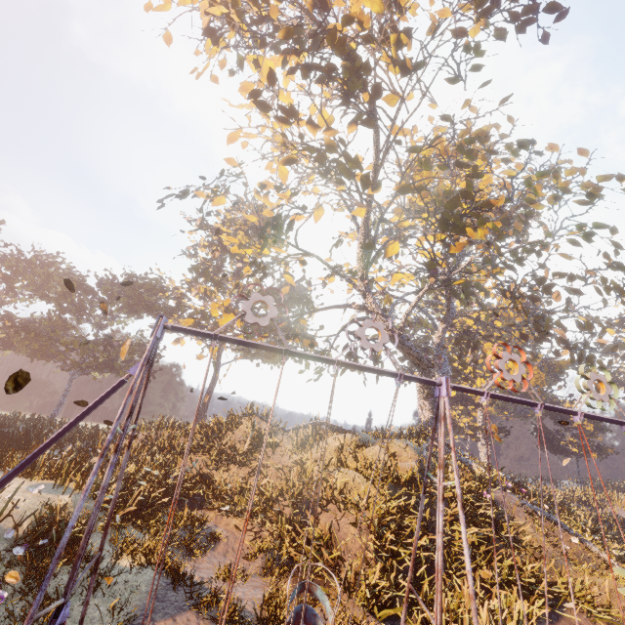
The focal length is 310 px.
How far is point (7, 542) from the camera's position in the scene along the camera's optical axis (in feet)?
27.2

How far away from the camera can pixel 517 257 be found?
1788 cm

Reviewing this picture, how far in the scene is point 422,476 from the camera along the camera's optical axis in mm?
13109

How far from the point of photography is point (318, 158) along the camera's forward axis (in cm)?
1772

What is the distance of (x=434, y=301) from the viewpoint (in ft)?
99.5

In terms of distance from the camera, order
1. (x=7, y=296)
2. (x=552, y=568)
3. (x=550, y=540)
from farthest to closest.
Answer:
(x=7, y=296)
(x=550, y=540)
(x=552, y=568)

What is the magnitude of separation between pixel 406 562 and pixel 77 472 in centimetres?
1393

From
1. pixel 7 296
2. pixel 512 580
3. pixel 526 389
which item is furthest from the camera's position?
pixel 7 296

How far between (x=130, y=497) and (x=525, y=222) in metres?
34.4

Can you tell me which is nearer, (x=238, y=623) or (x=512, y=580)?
(x=238, y=623)

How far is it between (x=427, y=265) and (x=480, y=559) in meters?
12.9

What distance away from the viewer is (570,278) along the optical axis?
19.9 m

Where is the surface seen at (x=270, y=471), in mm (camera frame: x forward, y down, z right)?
(14938, 7585, -2031)

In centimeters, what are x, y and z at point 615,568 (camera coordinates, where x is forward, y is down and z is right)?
(1030, 845, 999)

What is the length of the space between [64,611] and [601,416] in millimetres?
11039

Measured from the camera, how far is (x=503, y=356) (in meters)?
7.40

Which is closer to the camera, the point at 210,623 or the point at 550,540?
the point at 210,623

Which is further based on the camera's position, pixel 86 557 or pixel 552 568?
pixel 552 568

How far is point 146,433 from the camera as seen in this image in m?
19.8

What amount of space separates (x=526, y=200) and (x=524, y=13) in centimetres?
722

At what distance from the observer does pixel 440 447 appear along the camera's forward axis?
6.42 metres

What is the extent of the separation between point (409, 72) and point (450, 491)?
60.0 feet

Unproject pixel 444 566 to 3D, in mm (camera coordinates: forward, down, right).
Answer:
(10617, 8643, 4496)
